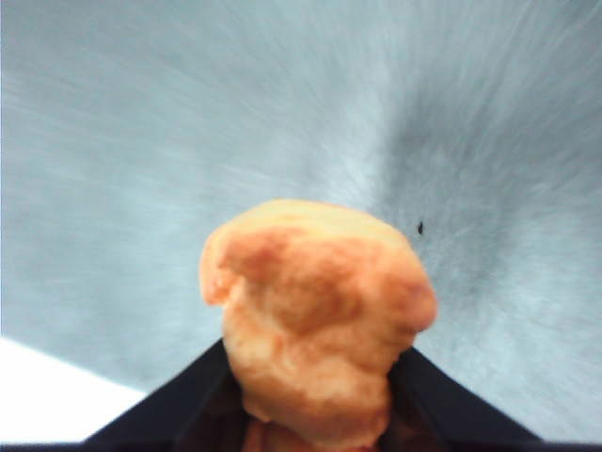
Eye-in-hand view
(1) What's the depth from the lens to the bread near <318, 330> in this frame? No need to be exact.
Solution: About 8cm.
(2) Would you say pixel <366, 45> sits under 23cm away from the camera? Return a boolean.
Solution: True
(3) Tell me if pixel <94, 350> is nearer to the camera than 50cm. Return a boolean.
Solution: True
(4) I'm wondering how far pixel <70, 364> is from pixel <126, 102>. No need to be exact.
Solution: About 16cm.
